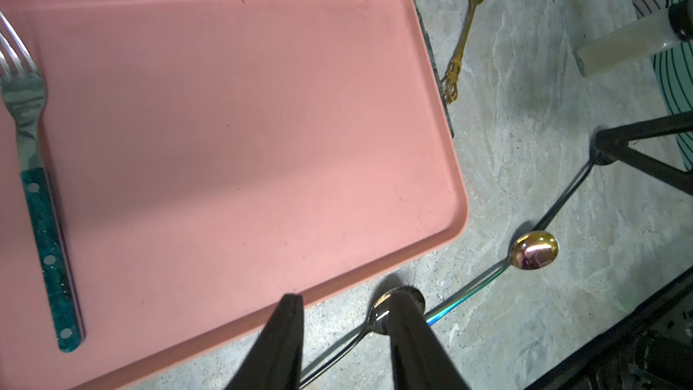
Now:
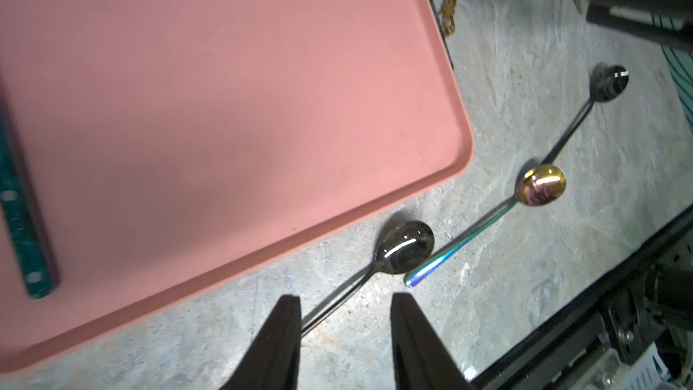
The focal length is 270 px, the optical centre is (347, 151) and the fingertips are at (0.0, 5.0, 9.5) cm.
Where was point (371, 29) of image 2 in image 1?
[377, 98]
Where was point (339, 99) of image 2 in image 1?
[343, 165]
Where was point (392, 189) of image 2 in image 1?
[389, 252]
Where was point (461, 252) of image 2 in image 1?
[451, 313]
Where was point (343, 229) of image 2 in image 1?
[341, 291]
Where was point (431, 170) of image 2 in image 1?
[427, 234]
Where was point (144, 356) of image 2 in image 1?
out of view
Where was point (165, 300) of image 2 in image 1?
[176, 356]
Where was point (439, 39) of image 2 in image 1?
[441, 108]
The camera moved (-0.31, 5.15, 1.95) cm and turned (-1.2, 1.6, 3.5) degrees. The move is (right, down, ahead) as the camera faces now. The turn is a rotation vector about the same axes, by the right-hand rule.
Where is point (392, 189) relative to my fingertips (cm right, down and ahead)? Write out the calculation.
In image 1: (389, 252)
Lens distortion: small, but non-square pixels can throw off triangulation
Depth ≈ 24.5 cm
Right of the camera ≈ 4.1 cm
Down from the camera ≈ 3.2 cm
From the fingertips = (right, down, depth) - fingertips = (4.1, 3.2, 24.5) - (0.0, 5.0, 9.5) = (4.1, -1.8, 15.0) cm
Would closing now pinch that exact spot? no
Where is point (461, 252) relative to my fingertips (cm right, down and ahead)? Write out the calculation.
In image 1: (451, 313)
Lens distortion: small, but non-square pixels can throw off triangulation
Depth ≈ 26.5 cm
Right of the camera ≈ 11.2 cm
Down from the camera ≈ 9.3 cm
From the fingertips = (right, down, depth) - fingertips = (11.2, 9.3, 26.5) - (0.0, 5.0, 9.5) = (11.2, 4.3, 17.0) cm
Would closing now pinch that exact spot? no
